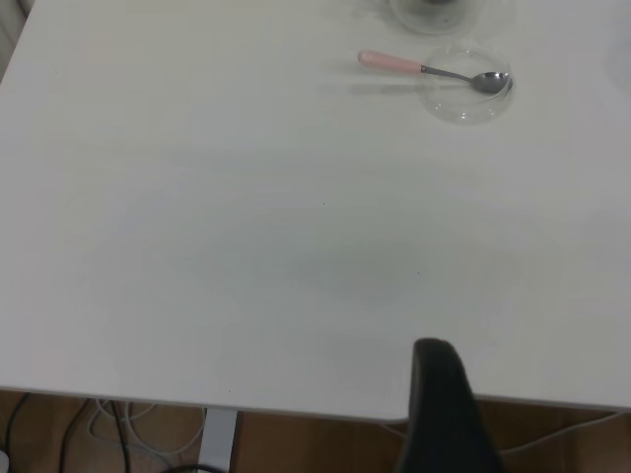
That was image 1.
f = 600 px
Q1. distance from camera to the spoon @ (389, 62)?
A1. about 58.1 centimeters

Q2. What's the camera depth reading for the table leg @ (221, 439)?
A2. about 114.9 centimeters

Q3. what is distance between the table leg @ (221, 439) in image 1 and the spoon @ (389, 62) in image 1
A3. about 82.6 centimeters

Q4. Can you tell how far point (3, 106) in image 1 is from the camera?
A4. about 56.3 centimeters

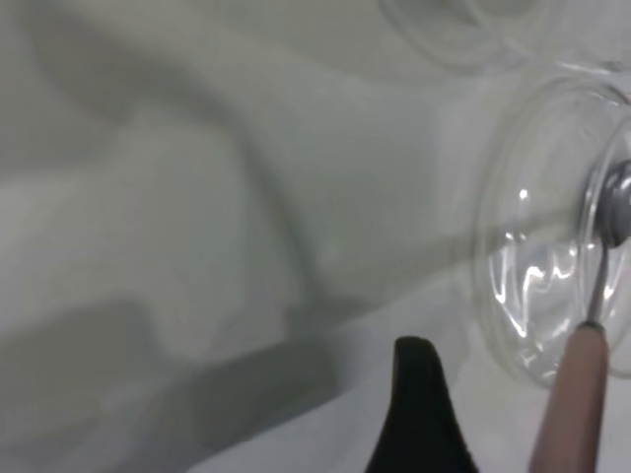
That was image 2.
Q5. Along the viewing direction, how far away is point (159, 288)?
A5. about 10.5 centimeters

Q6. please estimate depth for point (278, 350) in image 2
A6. about 12.3 centimeters

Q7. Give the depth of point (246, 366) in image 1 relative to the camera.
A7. about 45.4 centimeters

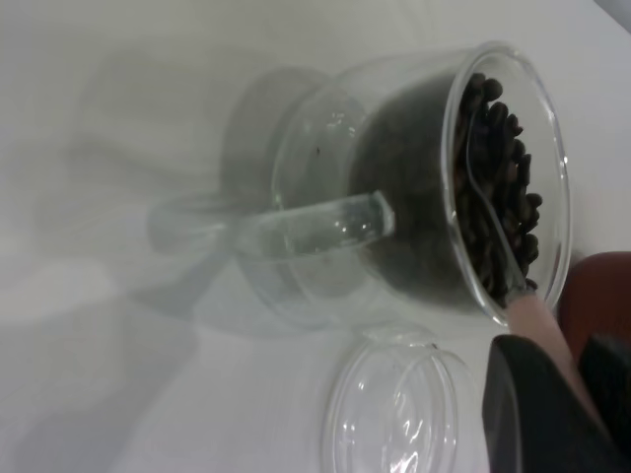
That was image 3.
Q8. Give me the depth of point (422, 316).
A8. about 29.0 centimeters

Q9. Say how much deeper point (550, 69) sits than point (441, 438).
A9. about 12.6 centimeters

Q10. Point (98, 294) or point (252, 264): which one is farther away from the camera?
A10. point (252, 264)

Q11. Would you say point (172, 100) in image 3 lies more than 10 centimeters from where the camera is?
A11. yes

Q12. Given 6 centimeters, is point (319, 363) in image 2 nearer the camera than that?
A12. no

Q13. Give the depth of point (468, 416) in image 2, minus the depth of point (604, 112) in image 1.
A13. -38.3 centimeters

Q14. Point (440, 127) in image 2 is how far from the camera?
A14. about 15.0 centimeters

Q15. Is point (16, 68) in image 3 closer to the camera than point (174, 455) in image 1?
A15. yes

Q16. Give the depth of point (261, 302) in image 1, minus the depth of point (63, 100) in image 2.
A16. 38.4 centimeters

